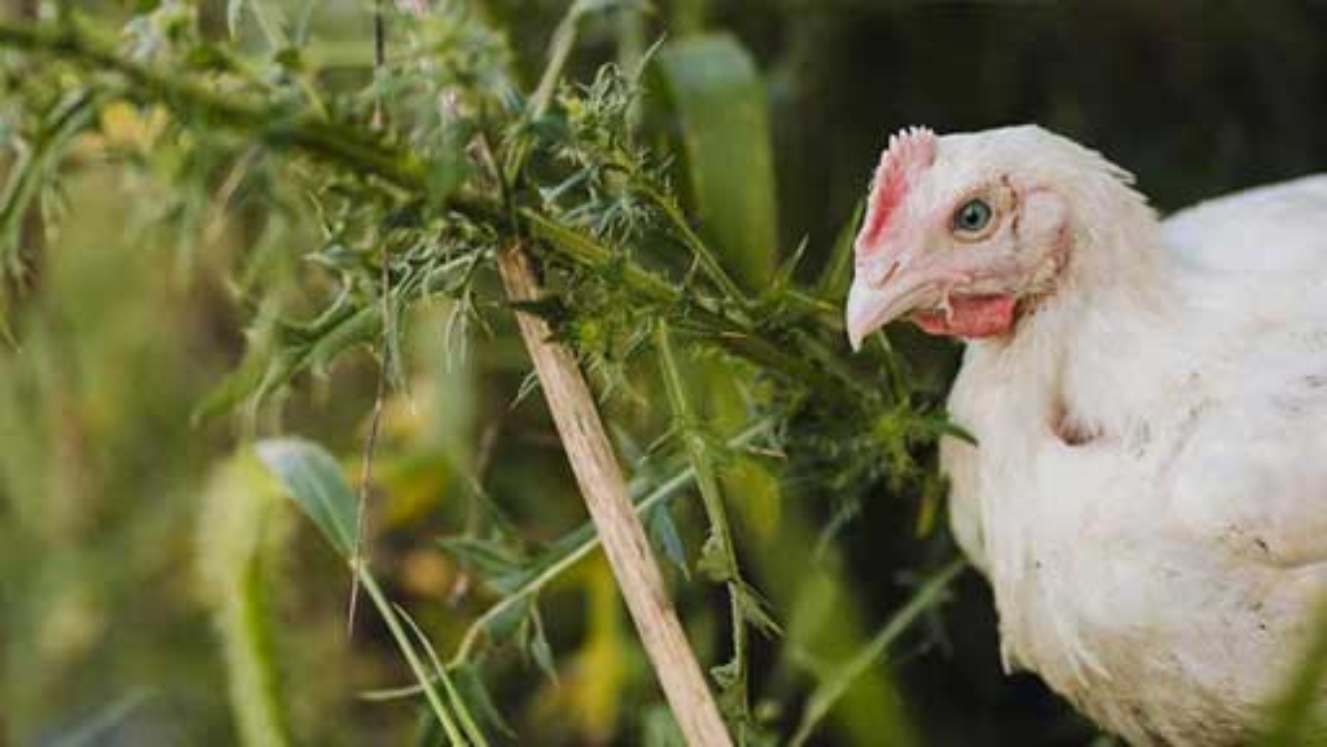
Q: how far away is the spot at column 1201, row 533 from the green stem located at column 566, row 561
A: 14.7 centimeters.
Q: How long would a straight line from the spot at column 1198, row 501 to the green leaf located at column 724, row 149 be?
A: 16.3 centimeters.
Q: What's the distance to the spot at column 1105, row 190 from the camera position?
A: 65.7 centimeters.
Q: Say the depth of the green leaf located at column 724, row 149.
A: 72.9 centimeters.
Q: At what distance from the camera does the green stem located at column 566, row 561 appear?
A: 68.7 centimeters.
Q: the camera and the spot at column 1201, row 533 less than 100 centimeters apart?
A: Yes.
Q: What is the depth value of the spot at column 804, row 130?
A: 95.5 centimeters.
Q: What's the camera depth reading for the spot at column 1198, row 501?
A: 62.3 centimeters.
